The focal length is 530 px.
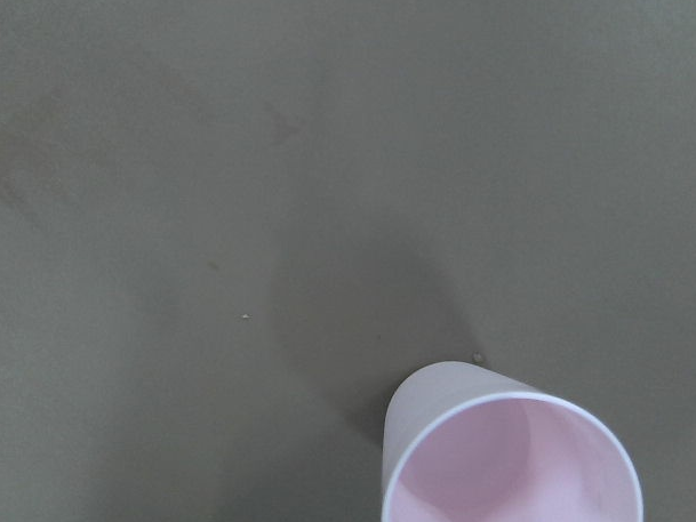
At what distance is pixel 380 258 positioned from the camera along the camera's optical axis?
0.756 ft

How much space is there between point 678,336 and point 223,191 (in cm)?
21.1

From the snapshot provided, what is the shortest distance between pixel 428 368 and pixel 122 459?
0.453ft

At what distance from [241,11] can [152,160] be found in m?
0.073

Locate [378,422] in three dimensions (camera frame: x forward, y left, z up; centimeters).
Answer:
(23.4, -1.4, -7.1)

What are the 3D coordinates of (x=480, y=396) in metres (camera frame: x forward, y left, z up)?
(0.171, -0.043, -0.044)

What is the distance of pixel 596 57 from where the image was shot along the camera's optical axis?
231mm

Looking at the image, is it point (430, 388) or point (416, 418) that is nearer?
point (416, 418)

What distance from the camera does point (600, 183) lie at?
23.3 cm

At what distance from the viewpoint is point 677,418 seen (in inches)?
9.43

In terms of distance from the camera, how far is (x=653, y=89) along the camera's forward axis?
233 millimetres

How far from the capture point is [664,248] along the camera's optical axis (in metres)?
0.236

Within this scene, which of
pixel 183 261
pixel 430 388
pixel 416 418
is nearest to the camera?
pixel 416 418

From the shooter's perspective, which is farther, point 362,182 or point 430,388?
point 362,182

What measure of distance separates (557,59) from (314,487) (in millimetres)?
214

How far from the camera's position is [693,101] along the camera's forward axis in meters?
0.234

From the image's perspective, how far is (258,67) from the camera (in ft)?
0.737

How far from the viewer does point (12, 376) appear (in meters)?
0.226

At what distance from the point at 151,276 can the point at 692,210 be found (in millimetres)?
238

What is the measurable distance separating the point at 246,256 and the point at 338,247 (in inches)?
1.57

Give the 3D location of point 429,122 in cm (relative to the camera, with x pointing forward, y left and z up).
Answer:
(22.9, -3.5, 5.9)

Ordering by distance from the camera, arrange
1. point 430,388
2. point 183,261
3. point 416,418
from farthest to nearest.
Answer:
1. point 183,261
2. point 430,388
3. point 416,418

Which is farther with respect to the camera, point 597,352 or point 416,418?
point 597,352
